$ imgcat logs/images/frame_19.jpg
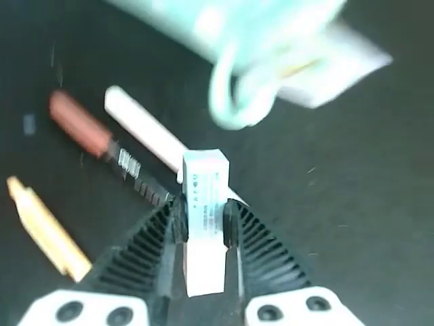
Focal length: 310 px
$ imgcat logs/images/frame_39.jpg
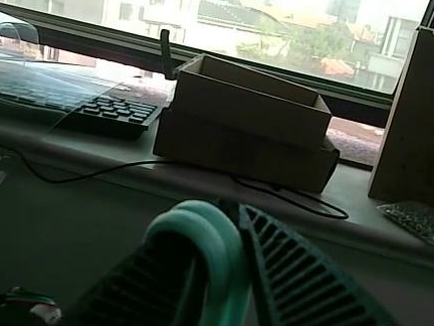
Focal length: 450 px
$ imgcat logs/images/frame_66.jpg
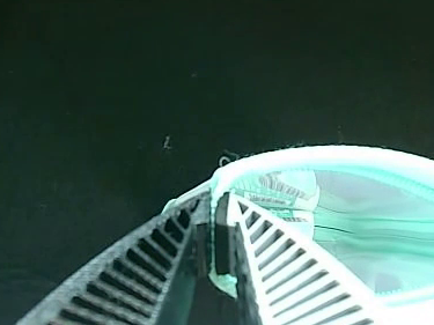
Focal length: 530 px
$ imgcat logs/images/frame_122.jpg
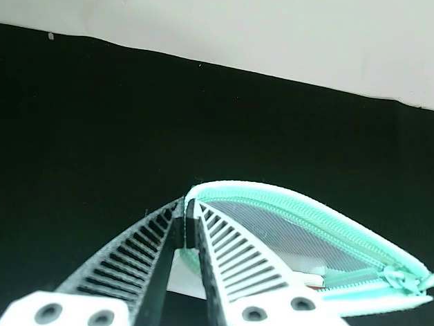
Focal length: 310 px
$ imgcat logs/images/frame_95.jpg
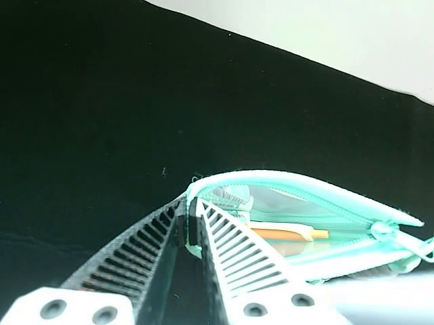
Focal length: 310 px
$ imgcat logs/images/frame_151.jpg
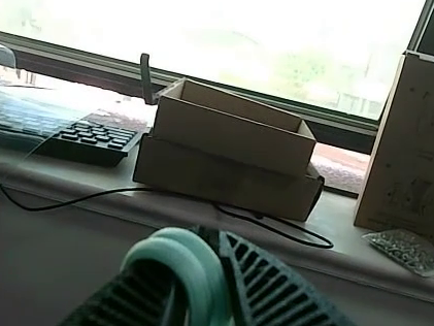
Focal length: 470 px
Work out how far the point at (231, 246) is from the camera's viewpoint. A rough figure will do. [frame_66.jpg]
118 millimetres.
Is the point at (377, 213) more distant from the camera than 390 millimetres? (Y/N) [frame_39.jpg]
Y.
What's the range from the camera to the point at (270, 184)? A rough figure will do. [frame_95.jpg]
175 millimetres.
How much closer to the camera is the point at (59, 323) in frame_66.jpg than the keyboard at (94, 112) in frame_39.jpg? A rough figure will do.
465 millimetres.
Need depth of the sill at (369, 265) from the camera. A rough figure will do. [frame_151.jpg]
462 millimetres.
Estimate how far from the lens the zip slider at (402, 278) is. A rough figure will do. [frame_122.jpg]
157 millimetres.
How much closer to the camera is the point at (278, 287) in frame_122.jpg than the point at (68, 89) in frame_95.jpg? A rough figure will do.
173 millimetres.
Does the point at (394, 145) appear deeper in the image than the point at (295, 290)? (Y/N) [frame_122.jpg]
Y.
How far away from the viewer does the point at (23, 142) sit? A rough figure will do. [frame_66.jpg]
274 millimetres.
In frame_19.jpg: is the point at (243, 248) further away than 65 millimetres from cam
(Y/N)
Y.
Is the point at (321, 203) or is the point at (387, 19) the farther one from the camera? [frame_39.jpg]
The point at (387, 19).
